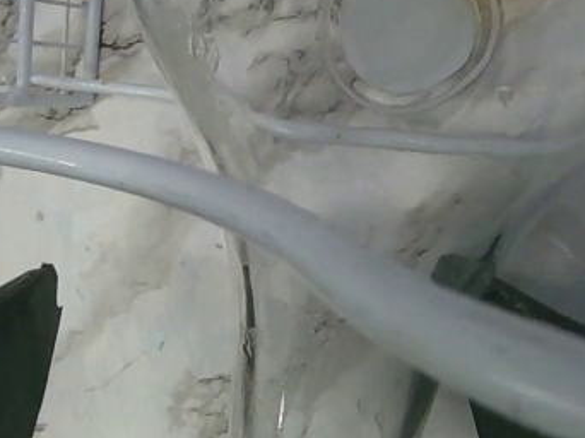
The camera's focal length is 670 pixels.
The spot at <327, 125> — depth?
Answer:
15.8 cm
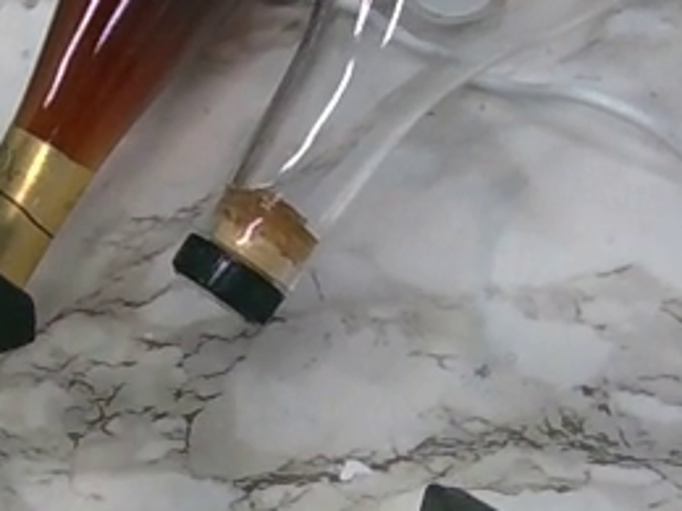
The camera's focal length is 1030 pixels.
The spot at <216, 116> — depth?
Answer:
34.7 cm
